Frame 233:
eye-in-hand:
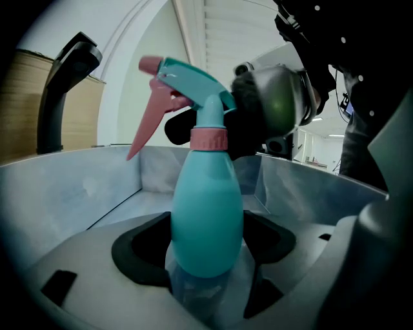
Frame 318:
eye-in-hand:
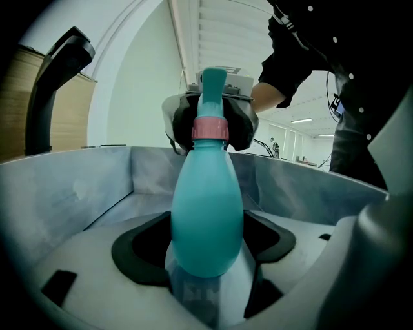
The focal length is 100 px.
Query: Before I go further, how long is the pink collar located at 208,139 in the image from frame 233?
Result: 0.027 m
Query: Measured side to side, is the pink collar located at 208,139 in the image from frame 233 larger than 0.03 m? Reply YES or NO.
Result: NO
